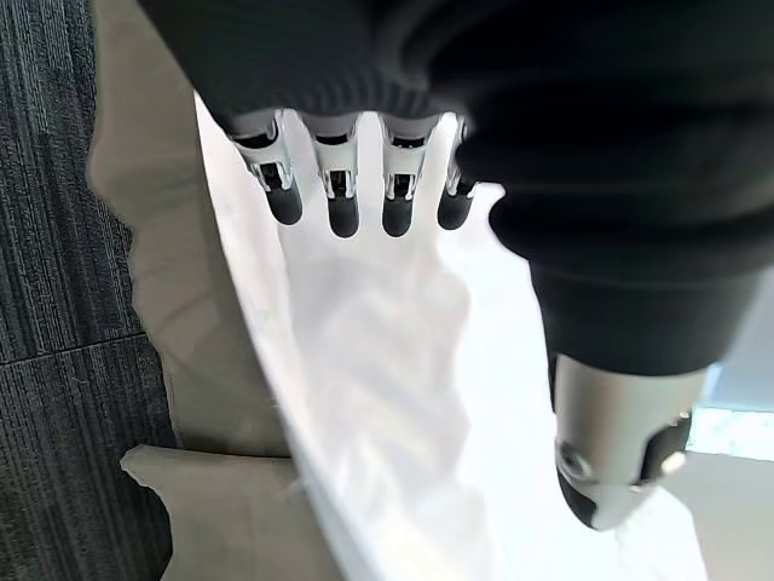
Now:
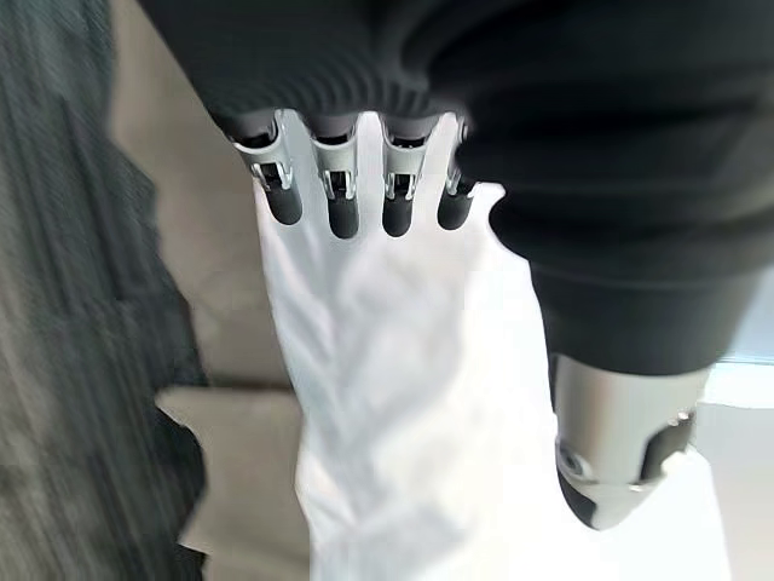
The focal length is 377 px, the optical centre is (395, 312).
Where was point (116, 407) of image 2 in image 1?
[78, 458]
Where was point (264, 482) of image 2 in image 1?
[239, 551]
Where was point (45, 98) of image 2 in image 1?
[26, 135]
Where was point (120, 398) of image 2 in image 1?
[82, 448]
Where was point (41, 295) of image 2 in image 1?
[5, 338]
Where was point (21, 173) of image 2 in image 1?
out of view
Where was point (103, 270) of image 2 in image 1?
[74, 311]
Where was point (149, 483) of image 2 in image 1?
[108, 541]
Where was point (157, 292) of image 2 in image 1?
[131, 333]
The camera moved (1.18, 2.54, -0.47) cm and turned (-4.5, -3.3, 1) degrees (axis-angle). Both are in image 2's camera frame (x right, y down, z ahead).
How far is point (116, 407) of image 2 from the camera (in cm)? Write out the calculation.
Match in image 1: (78, 458)
Lens distortion: small
Corrected for the turn = (78, 458) rotated by (4.5, 3.3, -1) degrees = (123, 424)
Shift in y = 424 - 407 = 17 px
Pixels from centre = 424 - 312 = 112 px
Depth = (focal length * move down - pixels from centre * move ahead) / shift = (377 * 2.54 - 112 * (-0.47)) / 17 = (957.58 - (-52.64)) / 17 = 1010.22 / 17 = 59.4 cm
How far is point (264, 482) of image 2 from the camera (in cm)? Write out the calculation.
Match in image 1: (239, 551)
Lens distortion: small
Corrected for the turn = (239, 551) rotated by (4.5, 3.3, -1) degrees = (274, 509)
Shift in y = 509 - 482 = 27 px
Pixels from centre = 509 - 312 = 197 px
Depth = (focal length * move down - pixels from centre * move ahead) / shift = (377 * 2.54 - 197 * (-0.47)) / 27 = (957.58 - (-92.59)) / 27 = 1050.17 / 27 = 38.9 cm
